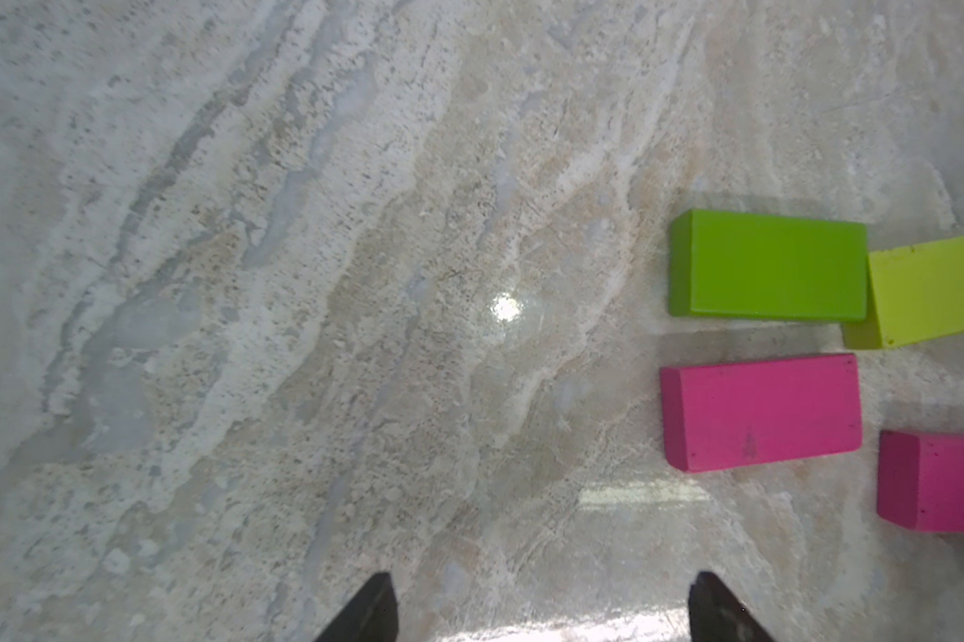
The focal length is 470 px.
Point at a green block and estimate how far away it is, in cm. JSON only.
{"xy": [752, 265], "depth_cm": 14.0}
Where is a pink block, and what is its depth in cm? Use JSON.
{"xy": [780, 410], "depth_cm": 14.0}
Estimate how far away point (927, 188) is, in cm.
17.0
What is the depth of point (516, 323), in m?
0.142
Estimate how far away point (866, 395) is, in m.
0.163
